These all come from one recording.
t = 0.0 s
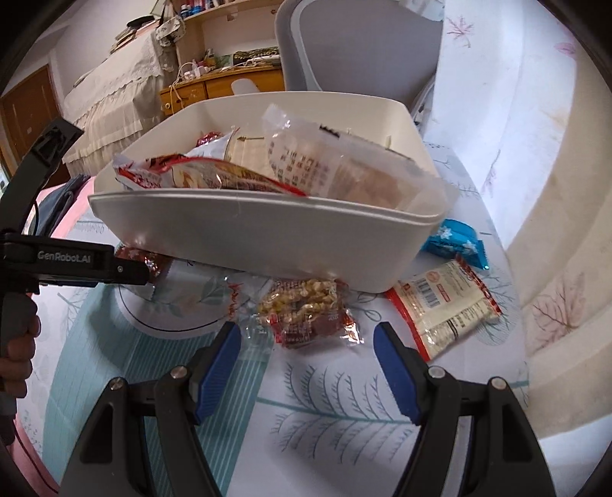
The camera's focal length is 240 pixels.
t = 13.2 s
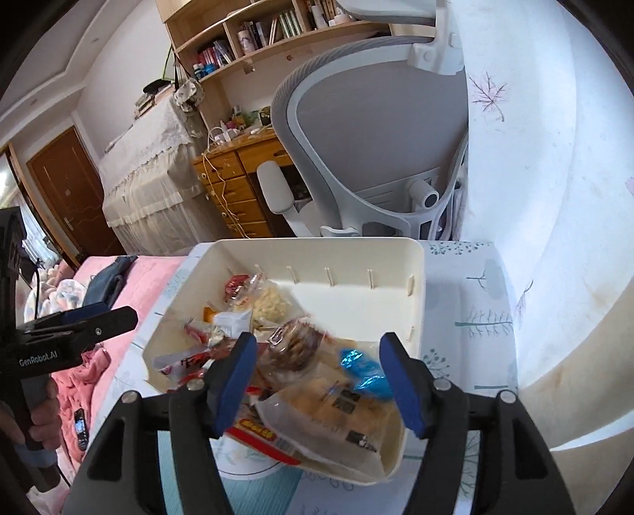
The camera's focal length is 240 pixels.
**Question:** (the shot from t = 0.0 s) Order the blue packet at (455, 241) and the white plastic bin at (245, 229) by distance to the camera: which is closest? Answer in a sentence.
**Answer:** Of the blue packet at (455, 241) and the white plastic bin at (245, 229), the one in front from the camera's view is the white plastic bin.

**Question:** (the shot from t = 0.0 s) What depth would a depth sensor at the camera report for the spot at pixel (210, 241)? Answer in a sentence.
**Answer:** From the lens, the spot at pixel (210, 241) is about 6.1 in away.

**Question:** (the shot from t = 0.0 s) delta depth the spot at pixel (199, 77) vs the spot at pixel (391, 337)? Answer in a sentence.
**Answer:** Depth-wise, the spot at pixel (199, 77) exceeds the spot at pixel (391, 337) by 28.8 in.

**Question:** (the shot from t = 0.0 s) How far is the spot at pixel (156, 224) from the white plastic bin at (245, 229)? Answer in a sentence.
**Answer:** Going straight from the spot at pixel (156, 224) to the white plastic bin at (245, 229) covers 3.2 in.

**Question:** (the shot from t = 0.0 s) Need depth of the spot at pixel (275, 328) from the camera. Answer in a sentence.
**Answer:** The z-distance from the camera to the spot at pixel (275, 328) is 5.5 in.

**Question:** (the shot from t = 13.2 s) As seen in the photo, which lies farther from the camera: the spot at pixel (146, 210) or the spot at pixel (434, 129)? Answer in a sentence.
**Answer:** Checking the spot at pixel (146, 210) against the spot at pixel (434, 129), the farther from the camera turns out to be the spot at pixel (146, 210).

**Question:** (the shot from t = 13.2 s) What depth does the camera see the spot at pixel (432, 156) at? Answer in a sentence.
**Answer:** The range from the camera to the spot at pixel (432, 156) is 18.4 in.

